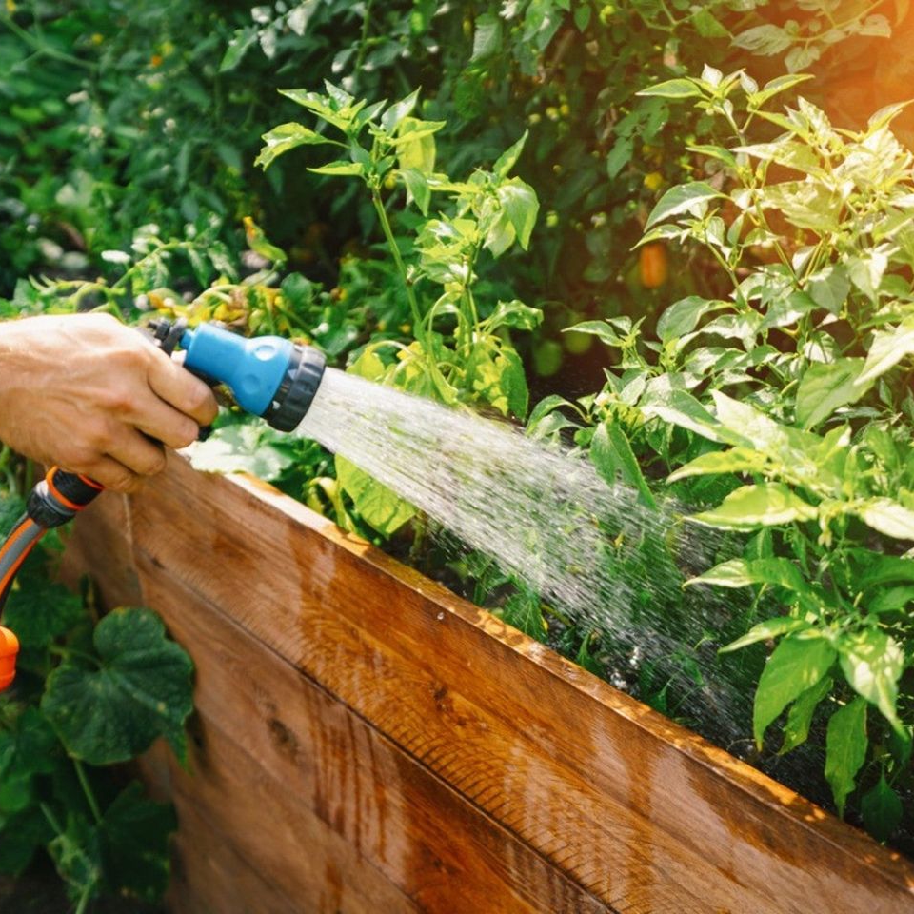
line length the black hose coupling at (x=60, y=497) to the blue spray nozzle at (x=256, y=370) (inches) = 6.3
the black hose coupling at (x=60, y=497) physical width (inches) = 1.2
